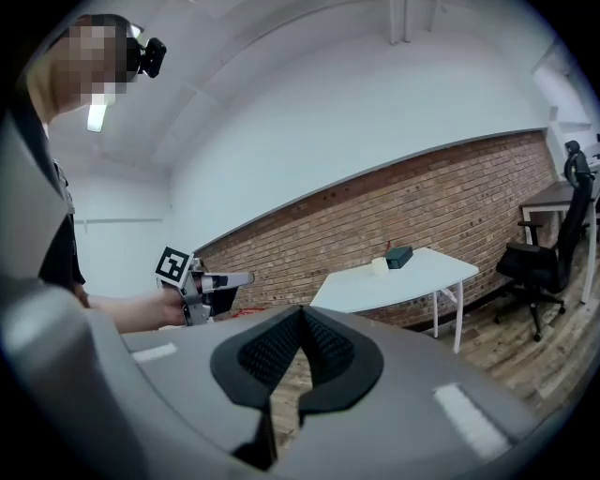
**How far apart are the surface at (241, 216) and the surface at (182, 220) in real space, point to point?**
My estimate is 136.2 cm.

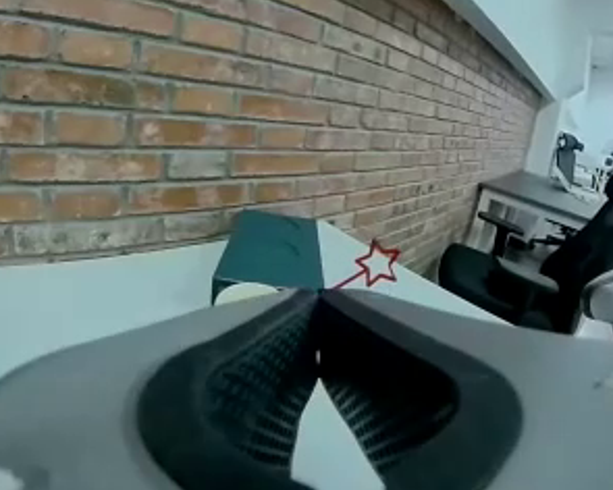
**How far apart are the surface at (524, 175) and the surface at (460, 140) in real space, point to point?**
My estimate is 137.9 cm.

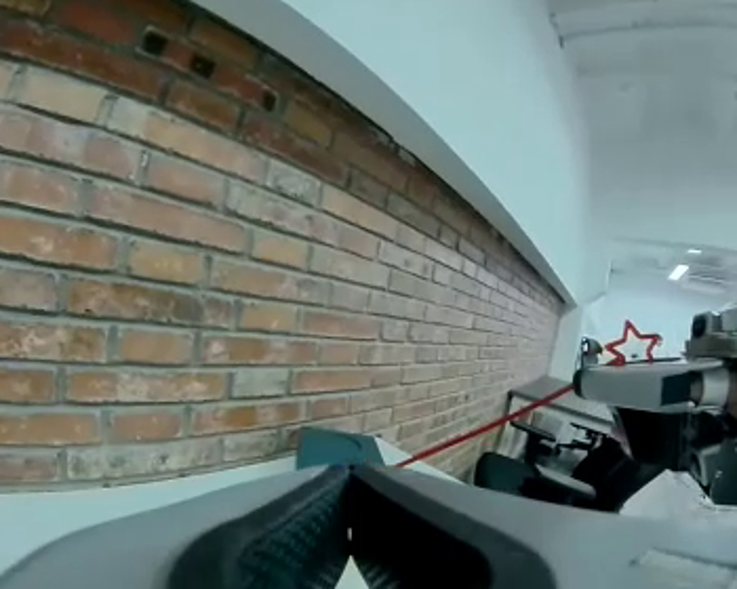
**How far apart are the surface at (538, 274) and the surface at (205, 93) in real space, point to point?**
My estimate is 189.6 cm.

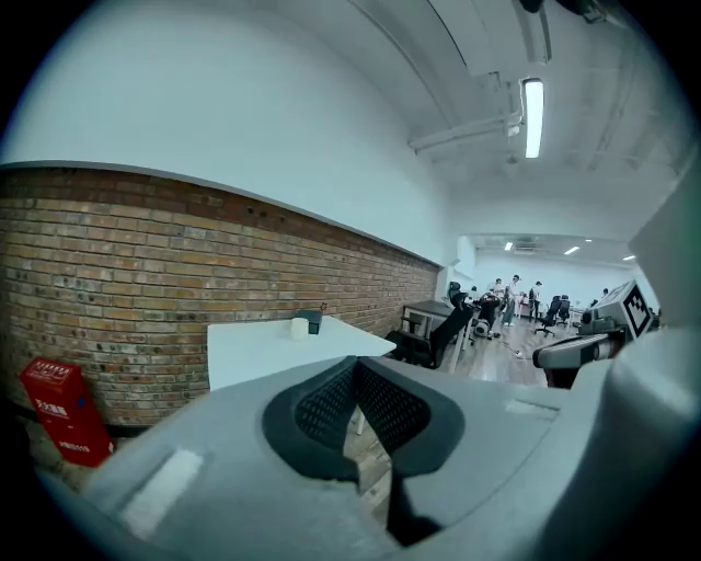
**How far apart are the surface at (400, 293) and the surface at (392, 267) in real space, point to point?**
My estimate is 38.6 cm.

